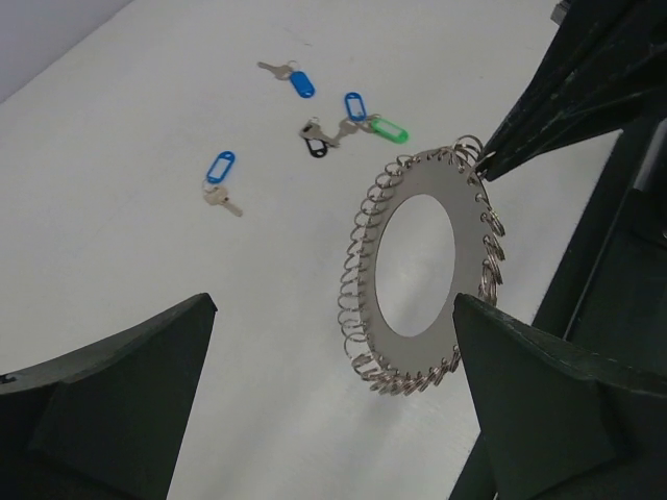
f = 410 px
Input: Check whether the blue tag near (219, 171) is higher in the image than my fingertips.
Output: yes
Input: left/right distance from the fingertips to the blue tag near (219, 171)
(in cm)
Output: left by 13.6 cm
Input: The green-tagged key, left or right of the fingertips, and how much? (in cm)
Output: right by 6.8 cm
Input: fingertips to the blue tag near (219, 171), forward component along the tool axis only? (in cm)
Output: 30.2 cm
